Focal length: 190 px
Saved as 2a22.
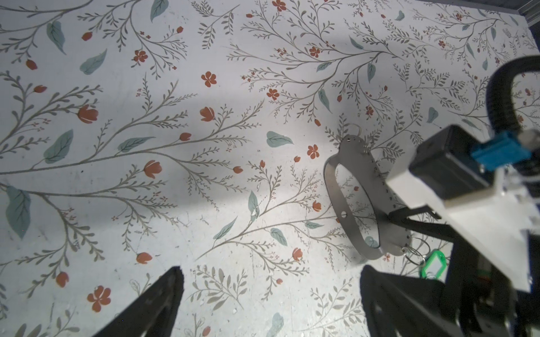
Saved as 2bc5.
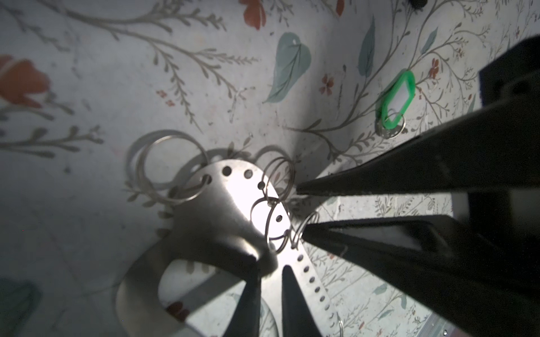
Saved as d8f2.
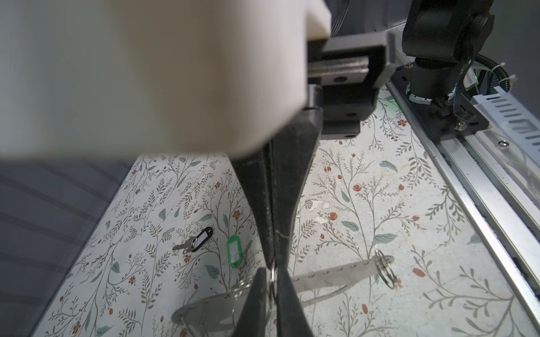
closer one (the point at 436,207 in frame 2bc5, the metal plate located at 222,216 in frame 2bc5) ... metal plate located at 222,216 in frame 2bc5
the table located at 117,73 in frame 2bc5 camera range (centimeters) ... 6.1
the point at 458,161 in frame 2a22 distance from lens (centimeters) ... 10.3
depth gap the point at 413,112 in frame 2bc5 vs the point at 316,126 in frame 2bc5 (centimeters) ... 4.9
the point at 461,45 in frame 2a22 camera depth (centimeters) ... 34.6
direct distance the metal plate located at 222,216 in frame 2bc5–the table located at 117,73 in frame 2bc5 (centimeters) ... 6.1
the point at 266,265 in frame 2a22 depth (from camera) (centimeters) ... 19.1
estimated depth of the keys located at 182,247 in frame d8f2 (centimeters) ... 33.9
